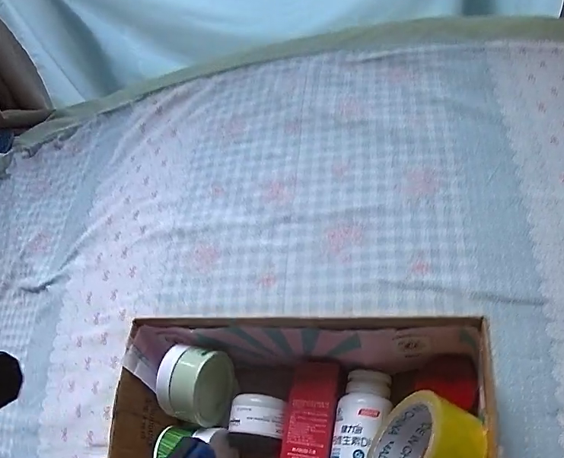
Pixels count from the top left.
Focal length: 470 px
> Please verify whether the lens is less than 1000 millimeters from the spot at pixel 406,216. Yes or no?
Yes
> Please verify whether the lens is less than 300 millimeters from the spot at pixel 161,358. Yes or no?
No
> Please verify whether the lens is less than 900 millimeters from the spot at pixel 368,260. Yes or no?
Yes
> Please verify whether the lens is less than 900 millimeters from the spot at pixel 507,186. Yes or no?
Yes
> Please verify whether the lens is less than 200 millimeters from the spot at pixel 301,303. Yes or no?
No
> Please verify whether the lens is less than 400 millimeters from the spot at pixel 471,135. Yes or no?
No
